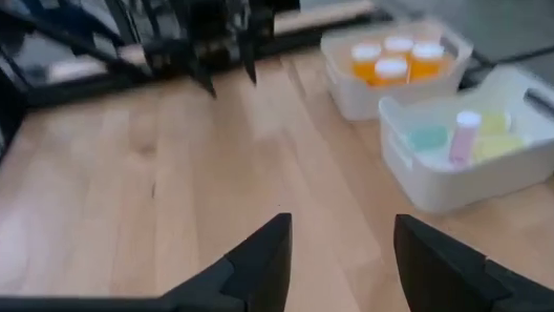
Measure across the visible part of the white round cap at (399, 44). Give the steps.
Physical size: about 4.4 cm
Opposite edges: (384, 44), (413, 44)
Size in the image = 413 - 384 = 29 px
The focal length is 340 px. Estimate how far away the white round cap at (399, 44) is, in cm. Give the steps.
Depth = focal length * physical size / size in the image = 340 * 4.4 / 29 = 51.6 cm
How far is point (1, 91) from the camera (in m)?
0.583
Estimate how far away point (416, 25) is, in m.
0.541
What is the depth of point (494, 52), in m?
2.074
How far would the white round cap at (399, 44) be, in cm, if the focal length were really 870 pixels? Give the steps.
Depth = focal length * physical size / size in the image = 870 * 4.4 / 29 = 132.0 cm
